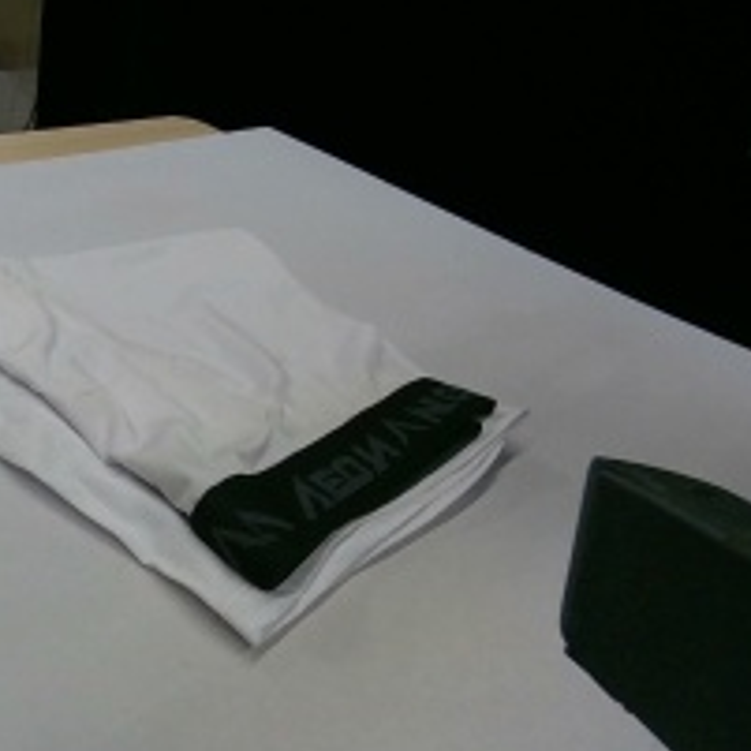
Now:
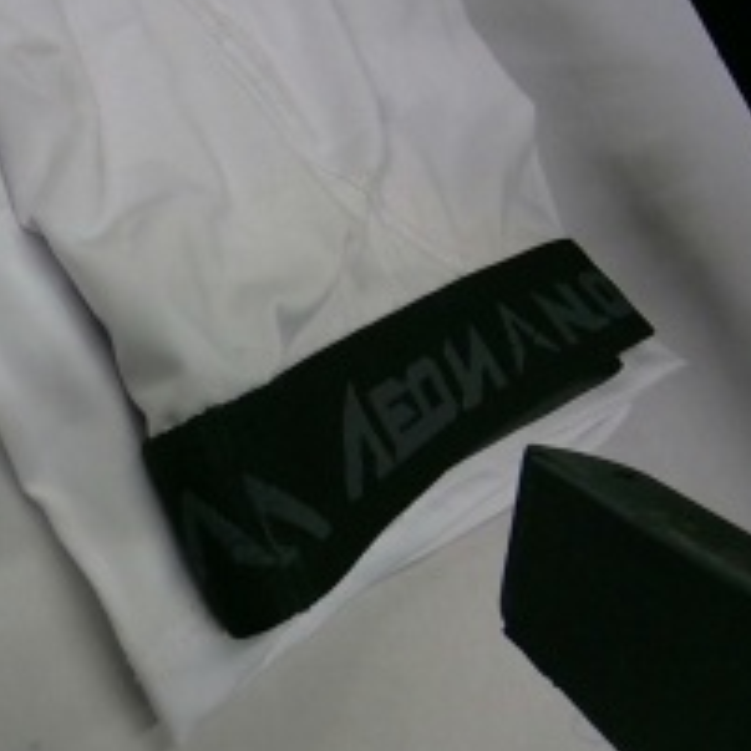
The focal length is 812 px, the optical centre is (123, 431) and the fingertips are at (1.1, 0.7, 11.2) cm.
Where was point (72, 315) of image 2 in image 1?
[140, 487]
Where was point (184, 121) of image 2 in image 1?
[167, 398]
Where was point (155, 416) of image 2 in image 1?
[188, 507]
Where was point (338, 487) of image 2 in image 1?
[299, 514]
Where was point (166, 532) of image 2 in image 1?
[214, 555]
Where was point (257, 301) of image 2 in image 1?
[226, 453]
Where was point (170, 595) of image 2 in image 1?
[227, 581]
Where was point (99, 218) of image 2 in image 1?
[136, 444]
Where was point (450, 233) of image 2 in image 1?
[338, 398]
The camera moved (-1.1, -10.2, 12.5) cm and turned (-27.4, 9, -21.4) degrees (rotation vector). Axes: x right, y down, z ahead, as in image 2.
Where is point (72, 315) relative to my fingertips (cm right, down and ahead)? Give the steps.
Same point in image 1: (140, 487)
Lens distortion: small
Corrected for the turn = (140, 487) rotated by (27.4, -9, 21.4) degrees = (62, 63)
Shift in y = 63 - 315 = -252 px
Pixels from centre = 63 - 431 = -368 px
Depth = (focal length * move down - pixels from centre * move ahead) / shift = (812 * (-10.2) - (-368) * 12.5) / (-252) = (-8282.4 - (-4600)) / (-252) = -3682.4 / (-252) = 14.6 cm
Right of the camera = (x - centre x) * depth / focal length = (72 - 123) * 14.6 / 812 = -0.9 cm
Down from the camera = (y - centre y) * depth / focal length = (315 - 431) * 14.6 / 812 = -2.1 cm
Offset = (right, down, depth) - fingertips = (-0.9, -2.1, 14.6) - (1.1, 0.7, 11.2) = (-2.0, -2.8, 3.4) cm
If I closed now, would that point be between the fingertips? no
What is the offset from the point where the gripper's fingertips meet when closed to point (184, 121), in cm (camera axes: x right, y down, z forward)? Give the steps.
Same point in image 1: (167, 398)
Lens distortion: small
Corrected for the turn = (167, 398) rotated by (27.4, -9, 21.4) degrees = (128, -27)
Shift in y = -27 - 121 = -148 px
Pixels from centre = -27 - 431 = -458 px
Depth = (focal length * move down - pixels from centre * move ahead) / shift = (812 * (-10.2) - (-458) * 12.5) / (-148) = (-8282.4 - (-5725)) / (-148) = -2557.4 / (-148) = 17.3 cm
Right of the camera = (x - centre x) * depth / focal length = (184 - 123) * 17.3 / 812 = 1.3 cm
Down from the camera = (y - centre y) * depth / focal length = (121 - 431) * 17.3 / 812 = -6.6 cm
Offset = (right, down, depth) - fingertips = (1.3, -6.6, 17.3) - (1.1, 0.7, 11.2) = (0.2, -7.3, 6.1) cm
If I closed now, would that point be between the fingertips? no
